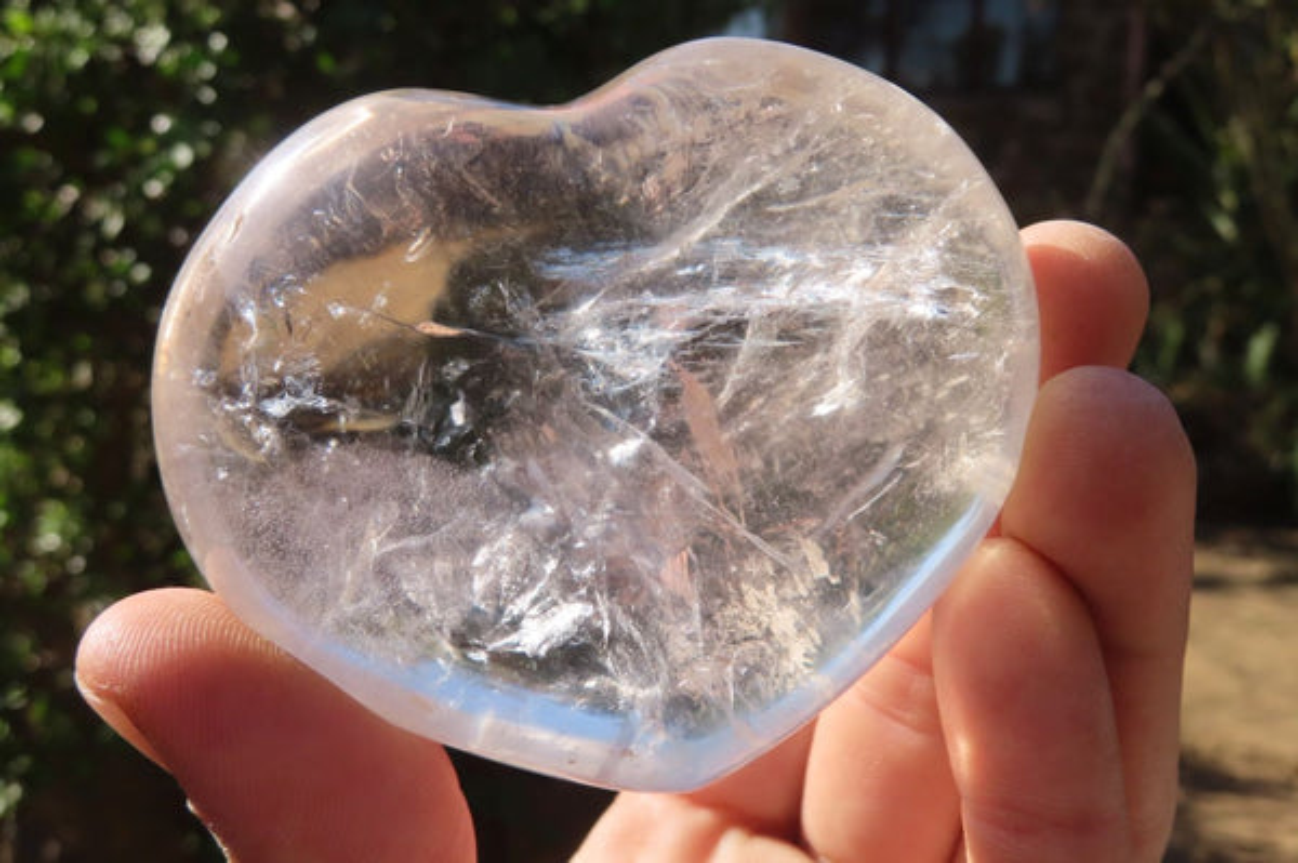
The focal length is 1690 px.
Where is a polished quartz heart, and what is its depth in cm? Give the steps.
Pixel: (602, 403)
Endpoints: (167, 481), (1030, 325)
Apparent span = sqrt((1030 - 167)^2 + (481 - 325)^2) = 877 px
Real span ≈ 7.8 cm
Distance from the camera = focal length * real span / apparent span = 1690 * 7.8 / 877 = 15.0 cm
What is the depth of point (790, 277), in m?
0.153
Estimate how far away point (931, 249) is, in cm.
15.1
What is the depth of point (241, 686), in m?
0.145
